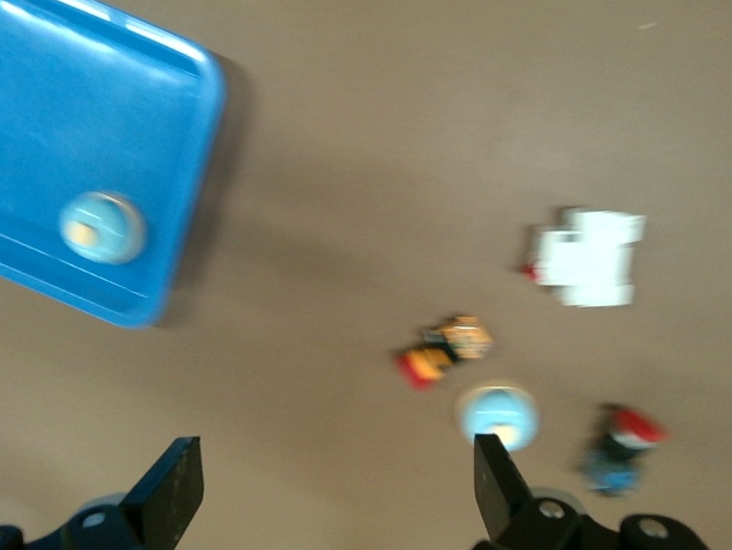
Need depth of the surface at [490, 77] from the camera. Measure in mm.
374
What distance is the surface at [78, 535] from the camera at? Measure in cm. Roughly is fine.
10
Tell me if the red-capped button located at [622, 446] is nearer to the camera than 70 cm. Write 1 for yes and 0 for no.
1
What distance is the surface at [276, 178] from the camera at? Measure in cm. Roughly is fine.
42
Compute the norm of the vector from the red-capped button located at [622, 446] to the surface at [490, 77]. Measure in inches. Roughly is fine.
13
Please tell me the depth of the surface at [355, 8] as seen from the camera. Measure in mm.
373
